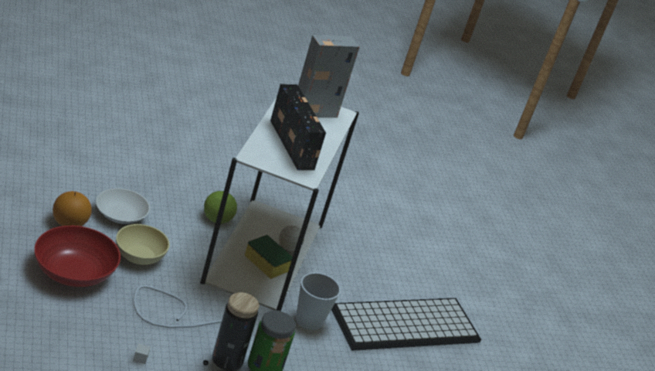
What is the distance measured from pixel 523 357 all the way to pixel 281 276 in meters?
0.537

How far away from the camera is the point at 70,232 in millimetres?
2360

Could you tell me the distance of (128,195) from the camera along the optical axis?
99.98 inches

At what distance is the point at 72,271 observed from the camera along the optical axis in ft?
7.594

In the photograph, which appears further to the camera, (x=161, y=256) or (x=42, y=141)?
(x=42, y=141)

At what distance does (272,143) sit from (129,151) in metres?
0.531

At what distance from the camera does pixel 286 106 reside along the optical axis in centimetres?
229.3

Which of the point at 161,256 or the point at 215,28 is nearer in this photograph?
the point at 161,256

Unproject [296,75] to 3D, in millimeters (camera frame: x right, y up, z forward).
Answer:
(-83, 301, 3209)

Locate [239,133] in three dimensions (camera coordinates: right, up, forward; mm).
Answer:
(-218, 129, 2893)

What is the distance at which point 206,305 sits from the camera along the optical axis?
234.2cm

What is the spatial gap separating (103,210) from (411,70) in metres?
1.195

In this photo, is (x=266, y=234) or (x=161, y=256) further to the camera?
(x=266, y=234)

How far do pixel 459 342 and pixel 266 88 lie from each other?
3.236ft

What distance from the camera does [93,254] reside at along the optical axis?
236.2 centimetres

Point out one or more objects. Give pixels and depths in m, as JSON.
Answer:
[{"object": "bowl", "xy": [123, 205], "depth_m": 2.529}]

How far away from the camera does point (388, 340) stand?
2.378 metres

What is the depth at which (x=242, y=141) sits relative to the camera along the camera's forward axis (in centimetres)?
286.8
